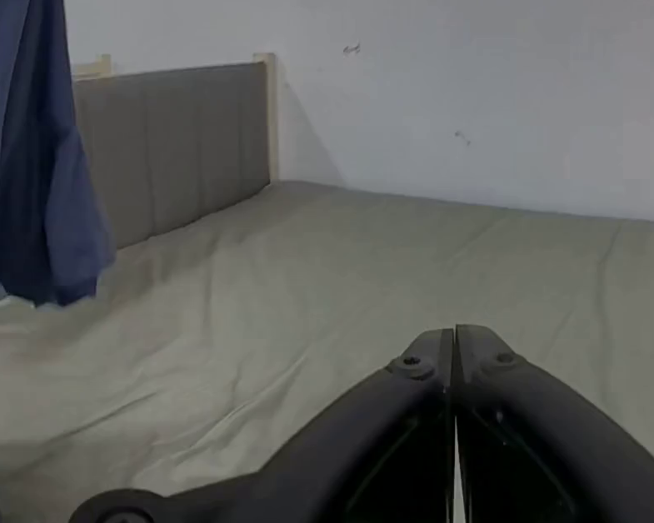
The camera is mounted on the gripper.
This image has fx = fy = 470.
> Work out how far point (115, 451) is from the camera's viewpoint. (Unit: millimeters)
Approx. 507 millimeters.
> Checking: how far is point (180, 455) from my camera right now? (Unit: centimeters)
Approx. 51.0 centimeters.
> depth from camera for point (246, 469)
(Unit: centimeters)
Approx. 49.3 centimeters.
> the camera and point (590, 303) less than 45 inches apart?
Yes.
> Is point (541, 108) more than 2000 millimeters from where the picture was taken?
No.
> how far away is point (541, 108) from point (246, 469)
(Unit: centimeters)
Approx. 100.2 centimeters.
